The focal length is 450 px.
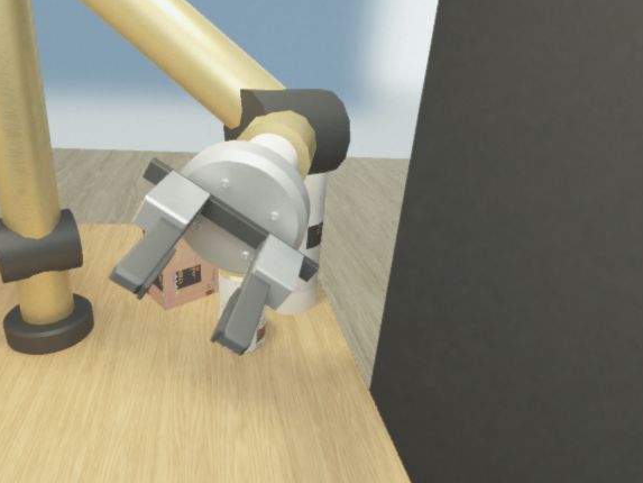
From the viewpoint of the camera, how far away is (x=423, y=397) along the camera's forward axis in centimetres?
104.5

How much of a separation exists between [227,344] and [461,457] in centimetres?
85.4

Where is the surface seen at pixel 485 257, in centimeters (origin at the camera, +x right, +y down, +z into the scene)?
(29.2, 2.9, 80.3)

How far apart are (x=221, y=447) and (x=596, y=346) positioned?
477 mm

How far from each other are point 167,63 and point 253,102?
0.09m

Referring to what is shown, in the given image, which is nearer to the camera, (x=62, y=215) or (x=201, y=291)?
(x=62, y=215)

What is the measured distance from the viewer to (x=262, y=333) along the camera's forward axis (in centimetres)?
63.3

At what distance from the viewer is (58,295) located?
591mm

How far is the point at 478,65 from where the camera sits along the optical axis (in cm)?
80.8

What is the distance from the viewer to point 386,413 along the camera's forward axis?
1262 millimetres

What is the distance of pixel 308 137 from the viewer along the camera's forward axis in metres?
0.36

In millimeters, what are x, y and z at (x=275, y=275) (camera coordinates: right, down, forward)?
(-24, 18, 236)

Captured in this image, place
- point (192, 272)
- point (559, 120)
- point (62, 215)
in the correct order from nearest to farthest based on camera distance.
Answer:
point (62, 215)
point (559, 120)
point (192, 272)

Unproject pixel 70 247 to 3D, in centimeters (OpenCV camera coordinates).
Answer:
(-31.8, 0.8, 56.6)

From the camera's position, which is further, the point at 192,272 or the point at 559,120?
the point at 192,272

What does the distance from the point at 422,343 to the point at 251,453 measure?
636mm

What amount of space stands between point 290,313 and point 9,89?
470mm

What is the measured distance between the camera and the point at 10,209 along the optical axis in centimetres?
52.0

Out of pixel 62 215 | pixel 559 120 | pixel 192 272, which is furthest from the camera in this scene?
pixel 192 272

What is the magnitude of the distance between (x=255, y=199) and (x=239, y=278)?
33.5 cm

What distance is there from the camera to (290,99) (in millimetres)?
382

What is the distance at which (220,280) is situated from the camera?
595 mm
